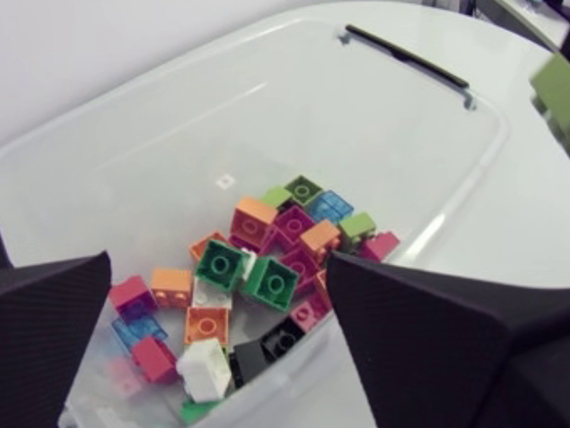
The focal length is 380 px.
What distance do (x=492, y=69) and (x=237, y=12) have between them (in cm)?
49.9

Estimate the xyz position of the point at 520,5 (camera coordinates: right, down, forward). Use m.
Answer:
(0.797, -0.613, 0.918)

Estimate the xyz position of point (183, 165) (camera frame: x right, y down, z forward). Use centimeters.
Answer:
(-7.4, -3.5, 27.0)

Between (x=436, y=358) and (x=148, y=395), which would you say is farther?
(x=148, y=395)

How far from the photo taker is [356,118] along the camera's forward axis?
30.5 cm

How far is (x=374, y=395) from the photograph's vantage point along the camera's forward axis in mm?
85

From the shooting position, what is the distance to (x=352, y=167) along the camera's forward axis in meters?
0.34

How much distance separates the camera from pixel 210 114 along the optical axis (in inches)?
10.30

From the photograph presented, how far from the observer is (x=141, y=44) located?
1.691ft

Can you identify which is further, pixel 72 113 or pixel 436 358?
pixel 72 113

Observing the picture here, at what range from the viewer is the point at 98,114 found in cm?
20.0

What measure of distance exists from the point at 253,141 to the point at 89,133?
0.14m

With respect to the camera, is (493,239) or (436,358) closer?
(436,358)

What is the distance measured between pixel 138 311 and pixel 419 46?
64.7 cm

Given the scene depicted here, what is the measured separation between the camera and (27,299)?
0.06 m

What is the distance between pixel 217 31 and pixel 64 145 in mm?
514

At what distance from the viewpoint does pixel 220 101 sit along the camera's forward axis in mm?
261

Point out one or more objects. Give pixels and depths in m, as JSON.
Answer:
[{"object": "container", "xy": [369, 126], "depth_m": 0.301}]
